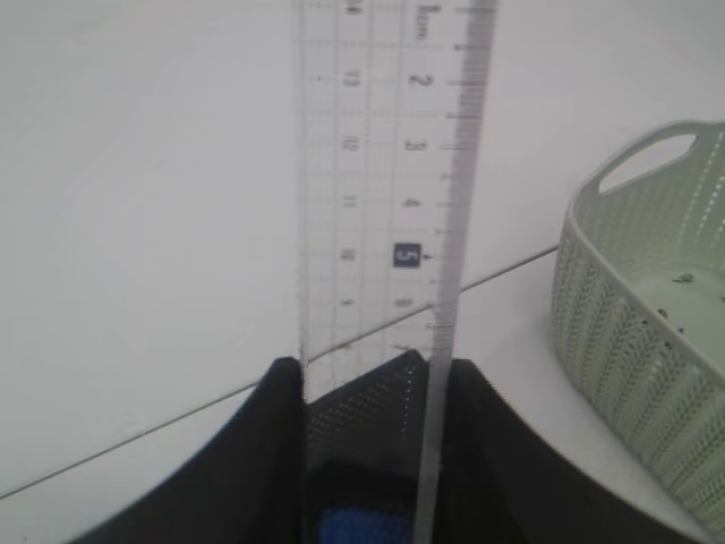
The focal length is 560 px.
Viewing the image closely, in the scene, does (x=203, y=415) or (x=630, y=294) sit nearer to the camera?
(x=630, y=294)

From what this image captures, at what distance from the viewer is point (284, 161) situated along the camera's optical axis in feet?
1.311

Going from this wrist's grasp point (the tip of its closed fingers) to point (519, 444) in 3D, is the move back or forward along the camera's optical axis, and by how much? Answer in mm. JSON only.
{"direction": "back", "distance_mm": 37}

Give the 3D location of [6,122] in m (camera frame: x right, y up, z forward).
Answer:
(-0.273, 0.100, 0.429)

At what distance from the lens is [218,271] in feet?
1.070

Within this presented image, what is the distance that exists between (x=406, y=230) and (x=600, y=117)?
1.312 feet

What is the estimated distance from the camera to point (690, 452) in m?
0.205

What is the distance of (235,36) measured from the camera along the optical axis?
1.727 ft

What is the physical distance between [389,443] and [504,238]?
0.822ft

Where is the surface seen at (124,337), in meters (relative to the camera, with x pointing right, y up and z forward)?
(-0.126, -0.044, 0.294)

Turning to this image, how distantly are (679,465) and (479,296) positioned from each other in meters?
0.127

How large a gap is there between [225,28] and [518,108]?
288 mm

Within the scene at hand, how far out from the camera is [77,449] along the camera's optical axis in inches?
9.89

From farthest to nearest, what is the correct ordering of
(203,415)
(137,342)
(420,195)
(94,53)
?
(94,53) → (137,342) → (203,415) → (420,195)

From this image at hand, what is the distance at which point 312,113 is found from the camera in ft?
0.306

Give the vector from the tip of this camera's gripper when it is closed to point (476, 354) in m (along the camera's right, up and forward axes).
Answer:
(0.056, -0.020, 0.167)

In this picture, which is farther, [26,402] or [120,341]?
[120,341]

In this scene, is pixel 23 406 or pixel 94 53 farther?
pixel 94 53

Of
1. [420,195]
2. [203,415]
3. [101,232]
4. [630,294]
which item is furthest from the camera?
[101,232]

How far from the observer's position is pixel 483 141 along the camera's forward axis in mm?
418

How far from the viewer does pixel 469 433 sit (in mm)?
88

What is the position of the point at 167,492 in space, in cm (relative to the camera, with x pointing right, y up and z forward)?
(-2.5, -3.1, 7.2)

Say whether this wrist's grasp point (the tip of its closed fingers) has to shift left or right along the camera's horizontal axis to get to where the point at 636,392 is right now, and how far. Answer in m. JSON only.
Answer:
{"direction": "right", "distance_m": 0.105}

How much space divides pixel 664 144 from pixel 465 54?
388 mm

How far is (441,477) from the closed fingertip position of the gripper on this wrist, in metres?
0.022

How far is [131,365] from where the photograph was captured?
0.282 meters

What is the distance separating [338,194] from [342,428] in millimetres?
49
